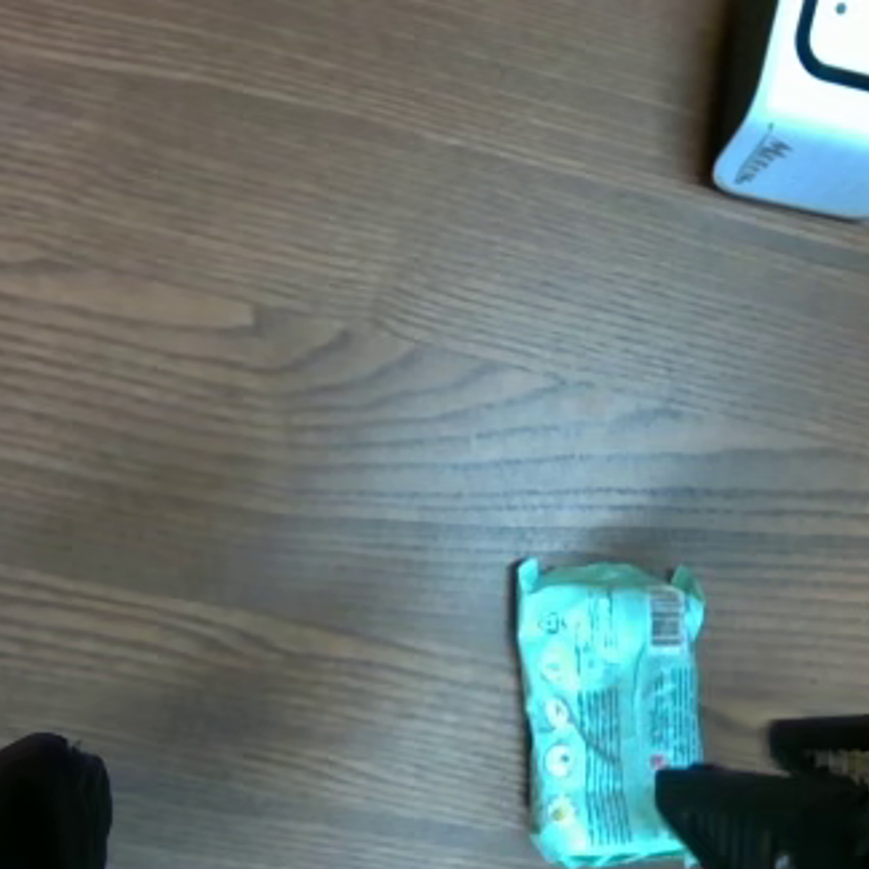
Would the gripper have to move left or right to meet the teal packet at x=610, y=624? right
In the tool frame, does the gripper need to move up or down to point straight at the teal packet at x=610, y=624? down
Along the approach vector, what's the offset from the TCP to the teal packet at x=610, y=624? 22.6 centimeters
